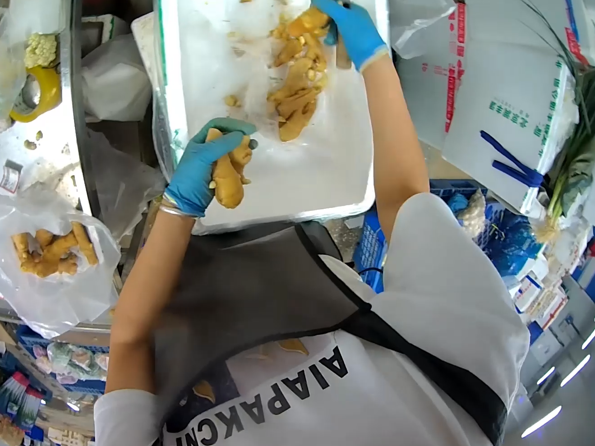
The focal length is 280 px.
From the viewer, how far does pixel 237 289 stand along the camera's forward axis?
0.27 metres

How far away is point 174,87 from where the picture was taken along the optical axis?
32.1 centimetres

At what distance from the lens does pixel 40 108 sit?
28.7 cm

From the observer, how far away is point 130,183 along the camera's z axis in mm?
743

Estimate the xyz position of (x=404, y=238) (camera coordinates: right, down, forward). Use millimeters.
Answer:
(113, 17, 277)

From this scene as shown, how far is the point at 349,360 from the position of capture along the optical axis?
0.618 feet

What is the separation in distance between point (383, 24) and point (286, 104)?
0.27 metres

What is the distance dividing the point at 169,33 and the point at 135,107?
0.41 meters

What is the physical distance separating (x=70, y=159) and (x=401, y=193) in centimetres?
58.9

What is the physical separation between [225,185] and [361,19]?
0.31 m

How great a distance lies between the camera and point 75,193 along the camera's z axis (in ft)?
1.37

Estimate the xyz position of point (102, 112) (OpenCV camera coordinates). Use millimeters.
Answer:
(-439, -254, 481)

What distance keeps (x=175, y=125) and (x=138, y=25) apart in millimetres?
316

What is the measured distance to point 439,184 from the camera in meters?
1.76

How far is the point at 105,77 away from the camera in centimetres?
41.4

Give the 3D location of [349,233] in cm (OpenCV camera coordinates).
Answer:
(35.1, 7.1, 184.9)

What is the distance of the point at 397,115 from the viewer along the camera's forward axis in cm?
34.7
